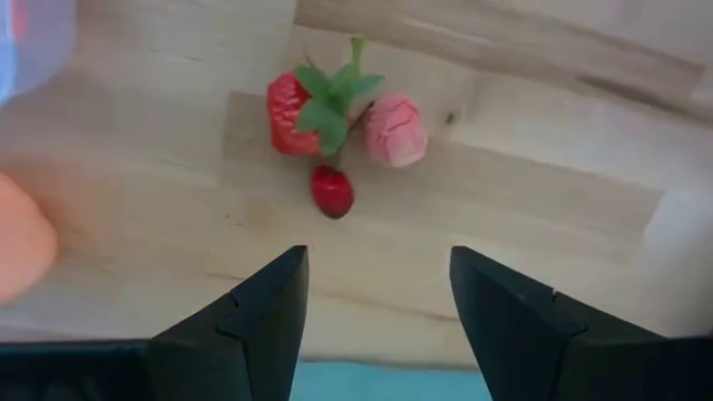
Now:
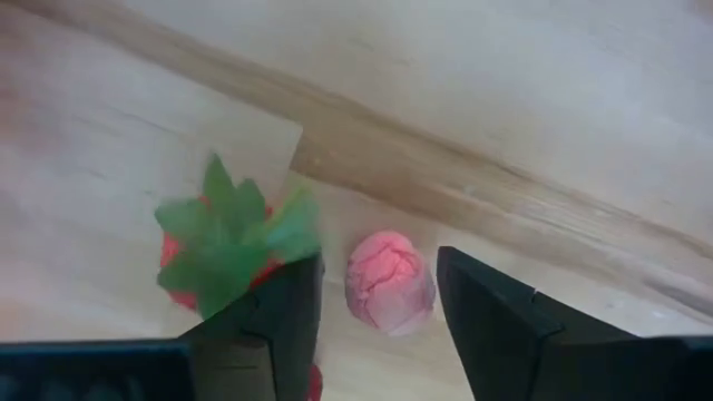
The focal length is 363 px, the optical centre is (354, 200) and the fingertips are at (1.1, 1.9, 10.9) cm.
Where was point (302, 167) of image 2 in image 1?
[303, 20]
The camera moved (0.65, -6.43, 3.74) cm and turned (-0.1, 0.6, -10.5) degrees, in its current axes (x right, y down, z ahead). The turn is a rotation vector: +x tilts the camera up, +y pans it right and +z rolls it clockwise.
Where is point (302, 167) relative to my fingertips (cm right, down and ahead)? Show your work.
Same point in image 1: (303, 20)
Lens distortion: small
With the camera's turn undone = (303, 20) rotated by (0.1, -0.6, 10.5) degrees = (333, 12)
Shift in y = 12 − 167 = -155 px
Pixels from centre = 12 − 200 = -188 px
Depth = (focal length × move down − pixels from centre × move ahead) / shift = (363 × (-6.43) − (-188) × 3.74) / (-155) = (-2334.09 − (-703.12)) / (-155) = -1630.97 / (-155) = 10.5 cm
Right of the camera = (x − centre x) × depth / focal length = (302 − 354) × 10.5 / 363 = -1.5 cm
Down from the camera = (y − centre y) × depth / focal length = (167 − 200) × 10.5 / 363 = -1.0 cm
Offset = (right, down, depth) − fingertips = (-1.5, -1.0, 10.5) − (1.1, 1.9, 10.9) = (-2.6, -2.9, -0.4) cm
Would closing now pinch that exact spot? no
